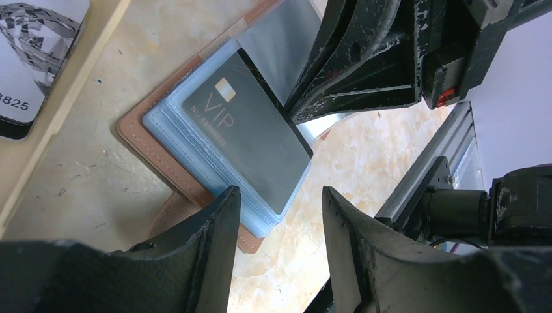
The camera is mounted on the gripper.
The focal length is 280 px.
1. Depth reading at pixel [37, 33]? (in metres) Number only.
0.097
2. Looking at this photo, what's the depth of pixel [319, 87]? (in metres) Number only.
0.151
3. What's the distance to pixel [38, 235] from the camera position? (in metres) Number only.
0.104
